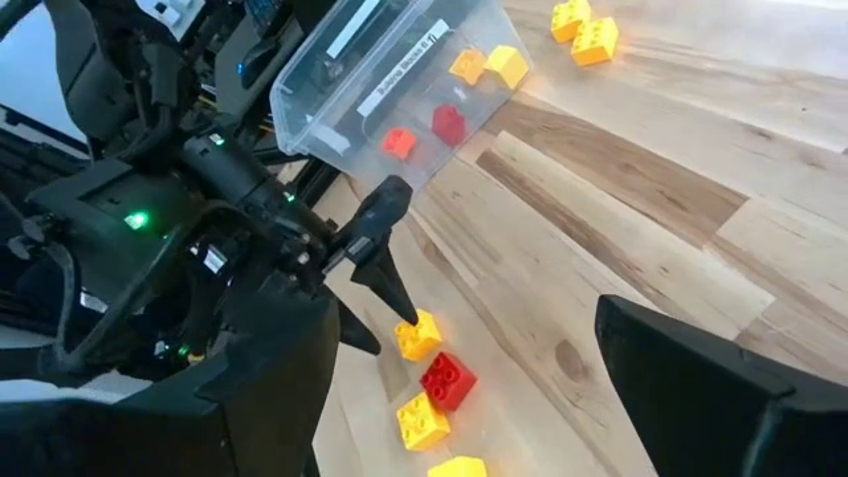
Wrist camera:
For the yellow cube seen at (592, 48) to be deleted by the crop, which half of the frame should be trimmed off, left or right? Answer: right
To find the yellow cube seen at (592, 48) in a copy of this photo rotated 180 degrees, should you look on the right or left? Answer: left
